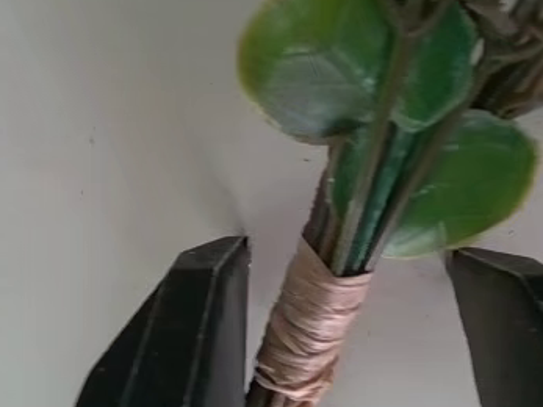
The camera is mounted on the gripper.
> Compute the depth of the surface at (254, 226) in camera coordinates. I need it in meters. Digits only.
0.108
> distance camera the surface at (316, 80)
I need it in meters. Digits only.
0.074
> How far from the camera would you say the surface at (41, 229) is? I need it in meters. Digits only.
0.115
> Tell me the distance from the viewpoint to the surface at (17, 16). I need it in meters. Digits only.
0.104
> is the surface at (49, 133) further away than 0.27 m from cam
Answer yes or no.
No
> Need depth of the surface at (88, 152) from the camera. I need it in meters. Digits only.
0.110
